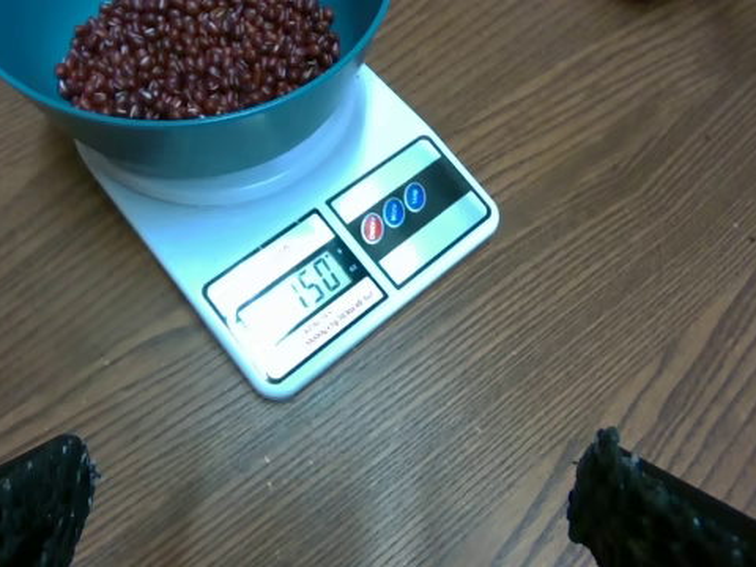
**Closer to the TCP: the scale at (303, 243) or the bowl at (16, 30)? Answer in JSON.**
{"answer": "scale"}

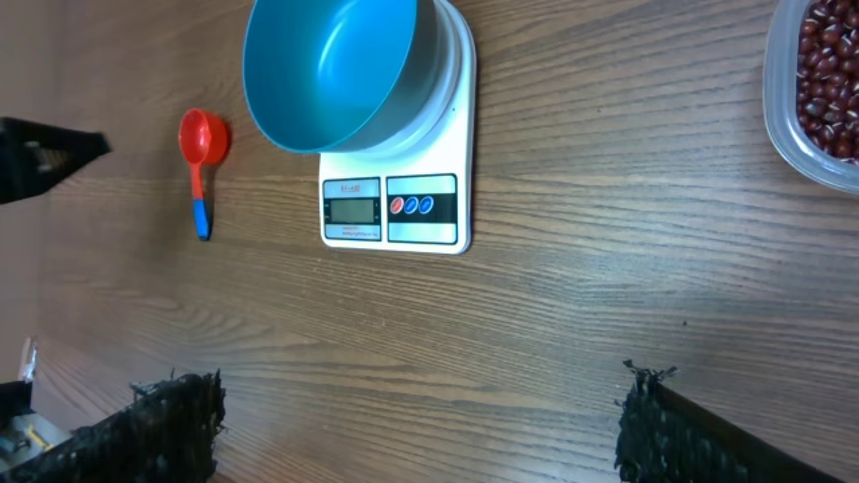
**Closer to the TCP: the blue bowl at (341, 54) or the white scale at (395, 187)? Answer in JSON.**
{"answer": "white scale"}

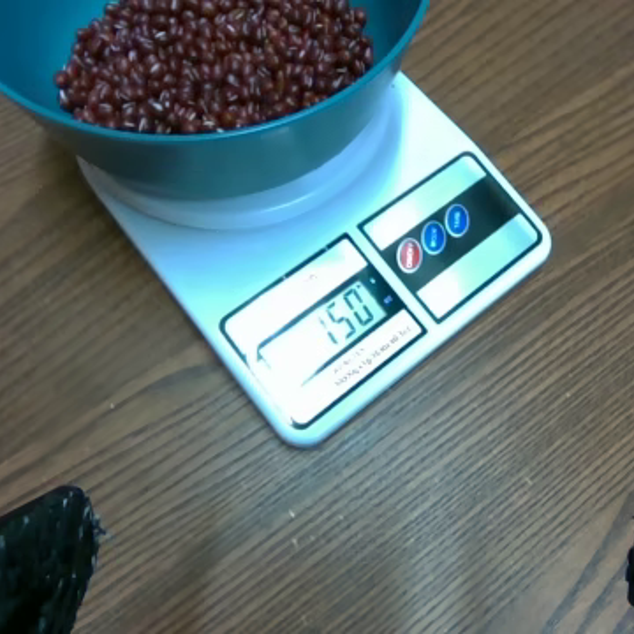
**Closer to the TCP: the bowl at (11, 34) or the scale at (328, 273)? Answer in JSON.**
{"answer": "scale"}

